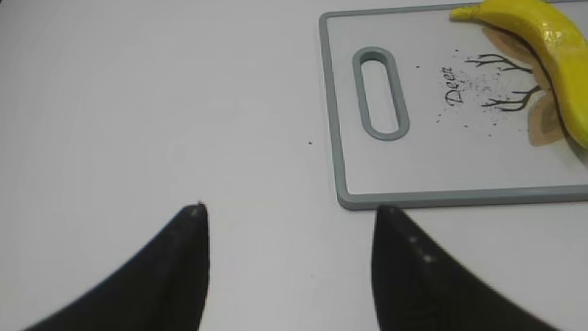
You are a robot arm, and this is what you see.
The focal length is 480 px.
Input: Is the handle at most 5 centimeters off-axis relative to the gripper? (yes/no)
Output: No
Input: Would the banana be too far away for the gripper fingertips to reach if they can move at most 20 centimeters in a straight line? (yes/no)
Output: Yes
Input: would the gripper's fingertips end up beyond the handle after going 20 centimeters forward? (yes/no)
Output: No
